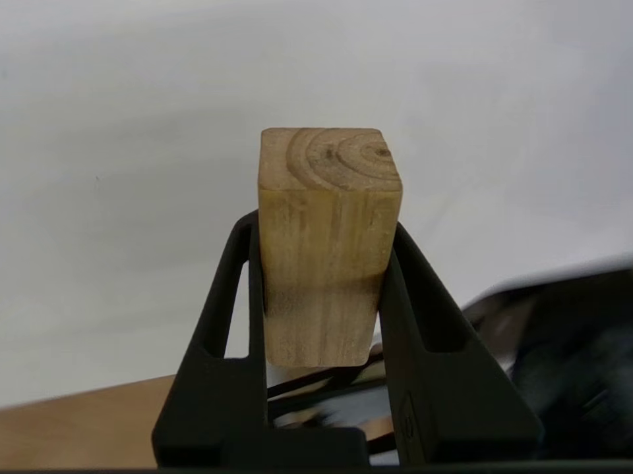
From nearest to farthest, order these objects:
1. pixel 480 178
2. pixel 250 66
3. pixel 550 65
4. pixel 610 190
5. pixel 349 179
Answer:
pixel 349 179
pixel 250 66
pixel 550 65
pixel 480 178
pixel 610 190

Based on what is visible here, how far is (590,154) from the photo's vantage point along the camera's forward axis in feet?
0.92

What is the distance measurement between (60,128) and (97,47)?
1.82 inches

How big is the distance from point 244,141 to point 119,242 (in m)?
0.10

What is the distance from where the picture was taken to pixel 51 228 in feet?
0.78

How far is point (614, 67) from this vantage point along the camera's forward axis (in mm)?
254

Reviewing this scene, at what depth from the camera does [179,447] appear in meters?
0.06

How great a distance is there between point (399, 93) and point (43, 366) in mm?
298

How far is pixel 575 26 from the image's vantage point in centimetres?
23.7

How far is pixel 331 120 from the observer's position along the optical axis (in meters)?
0.24

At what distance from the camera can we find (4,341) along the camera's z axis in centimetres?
27.0

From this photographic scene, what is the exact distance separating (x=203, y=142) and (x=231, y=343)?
0.490 feet

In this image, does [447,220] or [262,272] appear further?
[447,220]

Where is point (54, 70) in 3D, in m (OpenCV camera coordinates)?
(-0.127, -0.081, 0.198)

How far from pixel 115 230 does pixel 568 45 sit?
0.907ft

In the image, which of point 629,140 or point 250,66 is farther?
point 629,140

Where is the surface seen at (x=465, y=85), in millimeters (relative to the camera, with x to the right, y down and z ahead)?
(82, -84, 242)

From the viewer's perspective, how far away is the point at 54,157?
0.714 ft

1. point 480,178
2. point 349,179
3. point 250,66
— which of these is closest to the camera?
point 349,179

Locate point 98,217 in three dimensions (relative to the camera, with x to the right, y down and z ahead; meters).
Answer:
(-0.127, -0.011, 0.240)

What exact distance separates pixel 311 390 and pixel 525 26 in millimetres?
307

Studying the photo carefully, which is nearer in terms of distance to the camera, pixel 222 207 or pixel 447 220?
pixel 222 207

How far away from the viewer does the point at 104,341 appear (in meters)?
0.29
